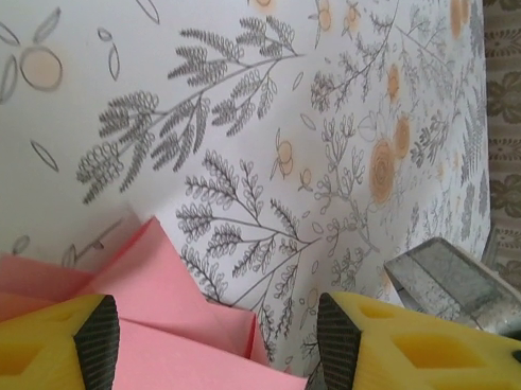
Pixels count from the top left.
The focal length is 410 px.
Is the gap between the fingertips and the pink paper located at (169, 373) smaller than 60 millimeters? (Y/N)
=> Y.
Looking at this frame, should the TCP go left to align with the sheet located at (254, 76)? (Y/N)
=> N.
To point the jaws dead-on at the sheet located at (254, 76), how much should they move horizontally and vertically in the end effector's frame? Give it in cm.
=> 1.4 centimeters right, then 3.5 centimeters up.
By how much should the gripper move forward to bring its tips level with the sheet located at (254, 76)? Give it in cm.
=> 7.4 centimeters.
